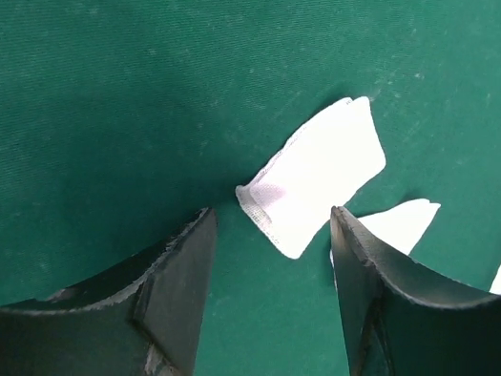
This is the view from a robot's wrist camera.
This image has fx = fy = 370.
Query: lateral offset of the dark green cloth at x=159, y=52 from the end effector's fingertips. In centimetres, please.
Result: Around 3.4 centimeters to the left.
Query: Along the gripper's forward direction, how far do the fingertips have left to the dark green cloth? In centimetres, please.
Result: 2.1 centimeters.
